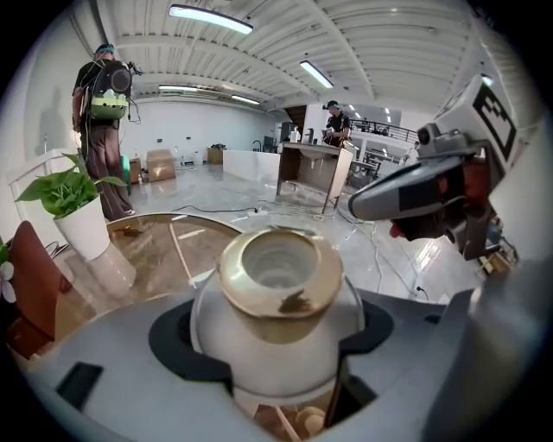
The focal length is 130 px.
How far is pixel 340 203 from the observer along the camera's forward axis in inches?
83.26

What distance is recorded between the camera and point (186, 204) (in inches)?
56.32

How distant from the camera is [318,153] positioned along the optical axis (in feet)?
4.750

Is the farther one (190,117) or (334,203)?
(190,117)

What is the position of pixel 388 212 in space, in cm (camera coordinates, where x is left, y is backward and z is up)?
(-9.9, -9.6, 0.8)

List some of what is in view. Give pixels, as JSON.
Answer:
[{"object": "white container", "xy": [275, 369]}]

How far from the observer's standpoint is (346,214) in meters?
1.712

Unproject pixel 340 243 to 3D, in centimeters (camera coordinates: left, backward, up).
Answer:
(-58.0, -111.3, -20.5)

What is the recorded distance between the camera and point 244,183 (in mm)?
2500

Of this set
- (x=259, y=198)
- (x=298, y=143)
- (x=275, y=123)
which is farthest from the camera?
(x=275, y=123)

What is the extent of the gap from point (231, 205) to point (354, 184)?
4141 millimetres

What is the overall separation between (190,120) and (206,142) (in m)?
1.162

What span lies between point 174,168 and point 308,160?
9.840 feet

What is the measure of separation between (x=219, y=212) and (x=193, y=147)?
209.99 inches

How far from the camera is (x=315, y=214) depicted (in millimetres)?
1586

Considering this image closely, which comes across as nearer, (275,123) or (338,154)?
(338,154)

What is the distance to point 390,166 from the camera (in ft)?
10.139

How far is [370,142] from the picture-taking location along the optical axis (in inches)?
305.06
